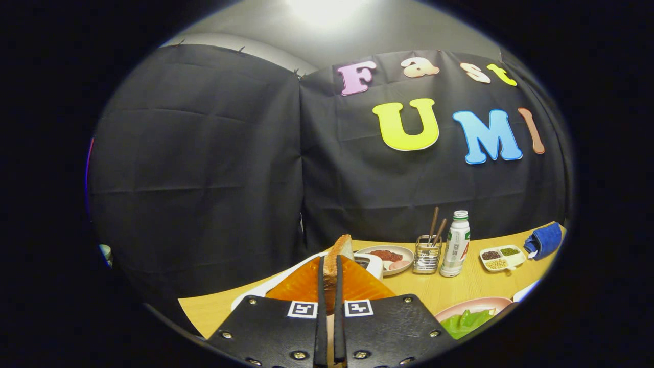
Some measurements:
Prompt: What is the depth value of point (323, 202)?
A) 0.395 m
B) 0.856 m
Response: B

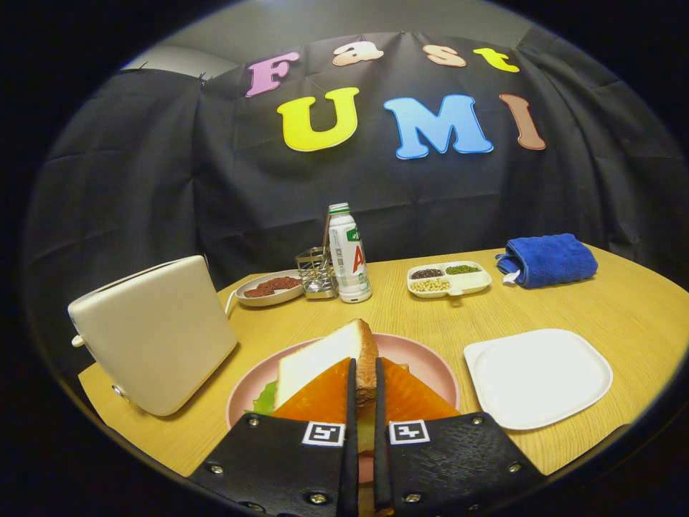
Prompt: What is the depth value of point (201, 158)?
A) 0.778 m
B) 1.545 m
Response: A

